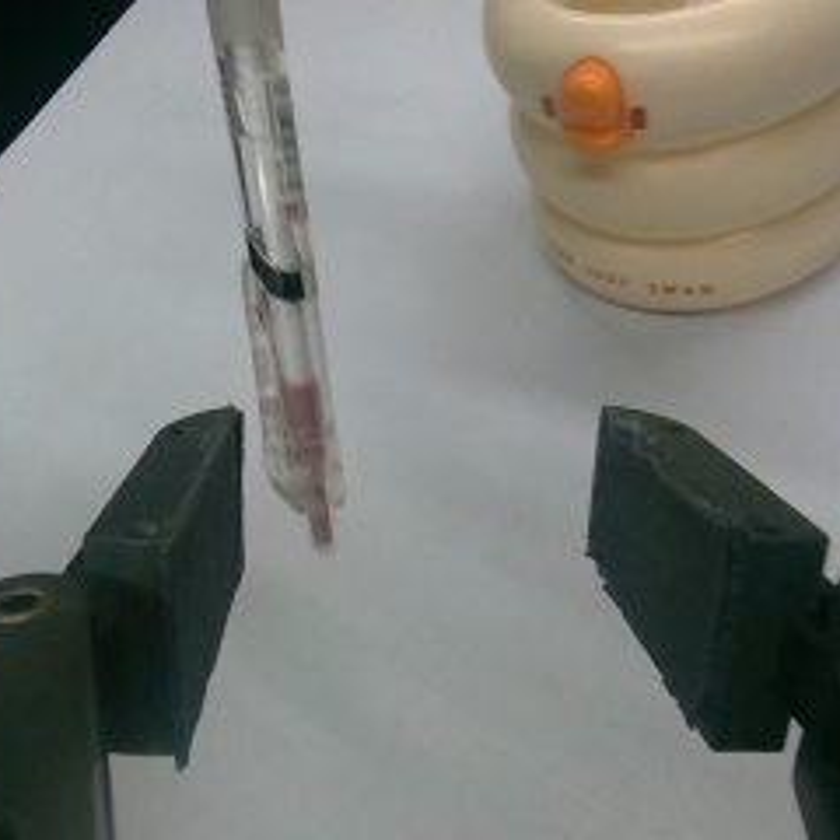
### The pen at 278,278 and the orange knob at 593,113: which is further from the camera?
the orange knob

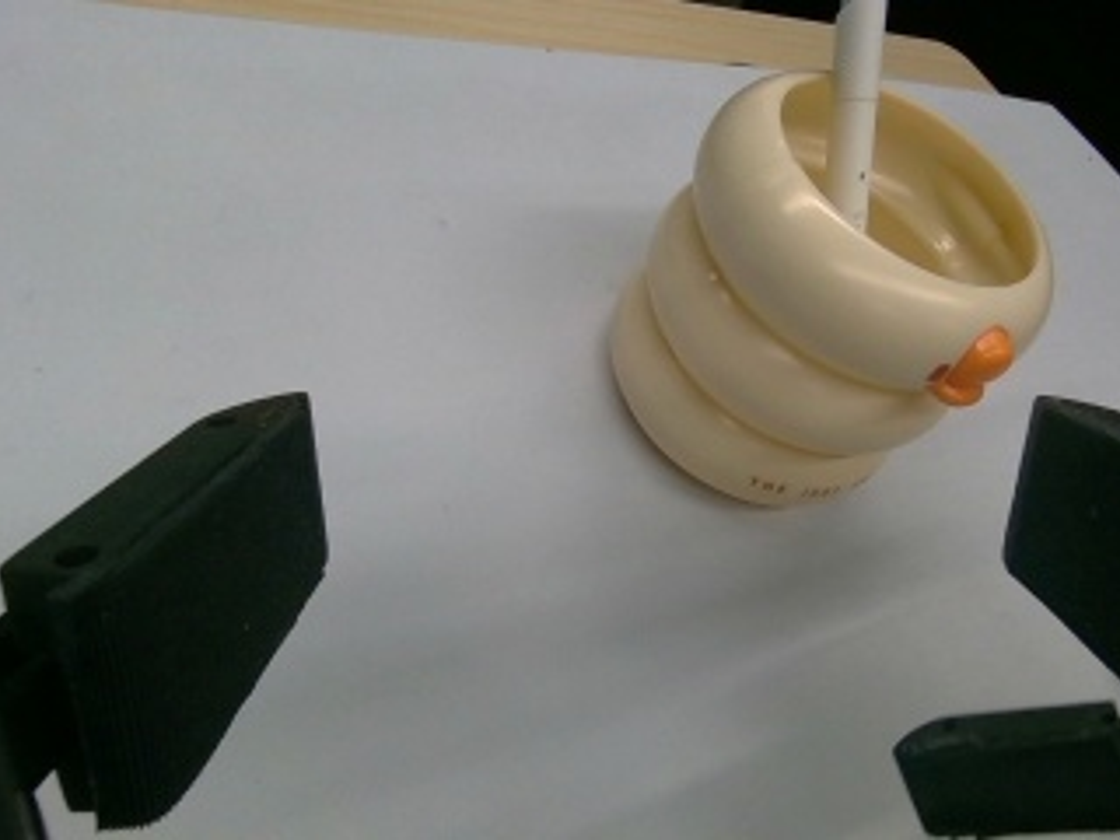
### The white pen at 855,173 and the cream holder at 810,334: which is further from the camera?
the white pen

